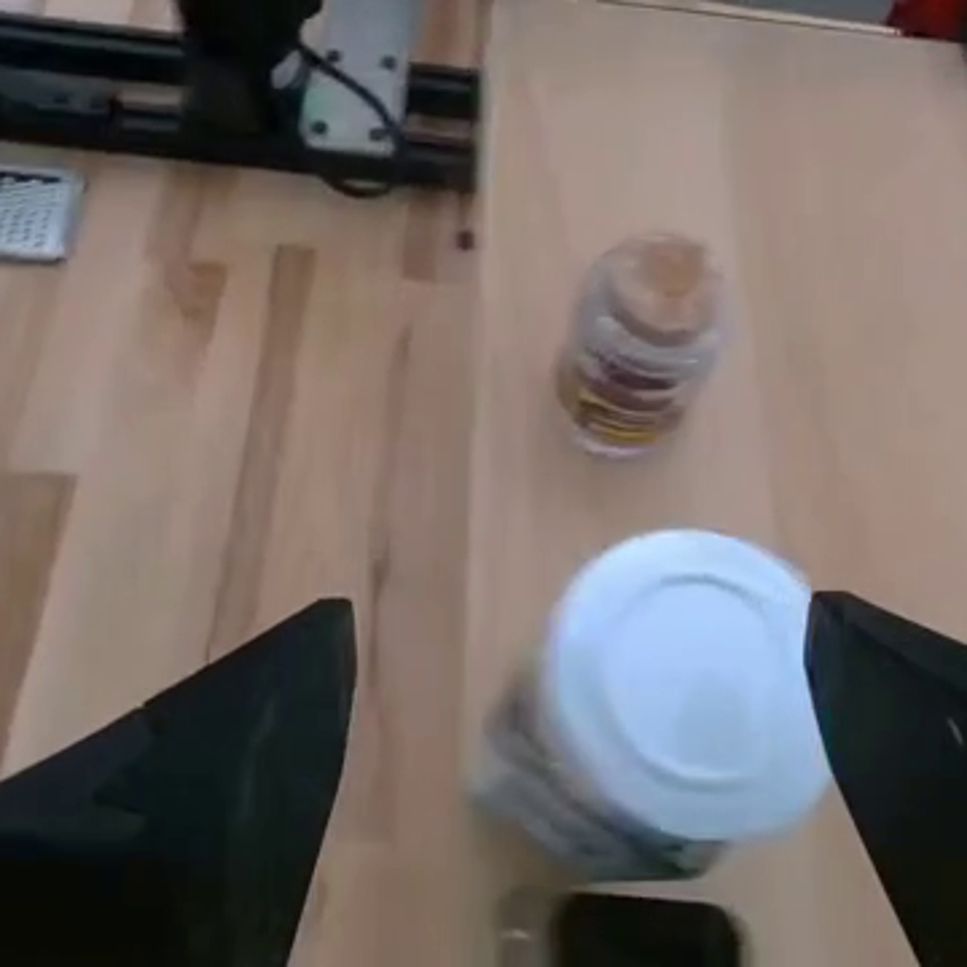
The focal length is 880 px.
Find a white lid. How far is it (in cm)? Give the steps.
Position in the image: (675, 683)
Edges: (663, 534), (695, 838)
Span in pixels = √((695 − 663)² + (838 − 534)²) = 306 px
True span ≈ 4.3 cm
Distance from the camera = focal length × true span / span in pixels = 880 × 4.3 / 306 = 12.4 cm
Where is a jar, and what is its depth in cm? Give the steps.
Position in the image: (646, 345)
Edges: (573, 323), (711, 369)
Span in pixels = √((711 − 573)² + (369 − 323)²) = 145 px
True span ≈ 3.7 cm
Distance from the camera = focal length × true span / span in pixels = 880 × 3.7 / 145 = 22.5 cm
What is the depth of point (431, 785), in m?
0.354
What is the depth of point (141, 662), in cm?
36.2
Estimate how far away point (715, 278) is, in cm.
21.6
